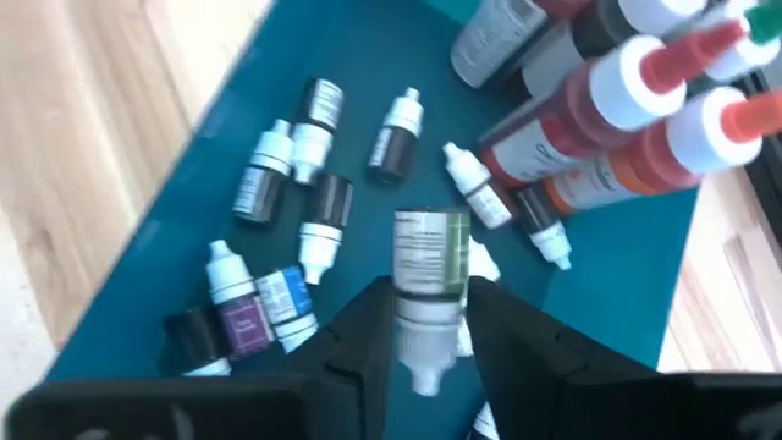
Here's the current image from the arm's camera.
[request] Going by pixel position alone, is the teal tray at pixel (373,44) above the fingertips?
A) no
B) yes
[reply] B
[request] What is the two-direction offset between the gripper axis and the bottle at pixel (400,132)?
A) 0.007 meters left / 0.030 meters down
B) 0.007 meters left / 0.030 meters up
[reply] B
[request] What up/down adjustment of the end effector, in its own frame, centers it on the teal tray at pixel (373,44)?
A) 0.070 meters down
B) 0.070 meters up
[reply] B
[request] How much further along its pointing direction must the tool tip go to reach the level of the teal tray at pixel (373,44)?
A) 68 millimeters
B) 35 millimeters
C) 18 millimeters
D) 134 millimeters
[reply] D
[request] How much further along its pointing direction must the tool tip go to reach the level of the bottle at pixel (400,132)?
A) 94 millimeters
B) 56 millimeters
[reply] A
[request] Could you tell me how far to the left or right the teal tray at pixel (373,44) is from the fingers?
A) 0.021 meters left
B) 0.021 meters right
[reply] A
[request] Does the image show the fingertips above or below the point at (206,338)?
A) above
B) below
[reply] A
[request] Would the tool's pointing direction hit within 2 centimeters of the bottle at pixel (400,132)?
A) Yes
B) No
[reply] B
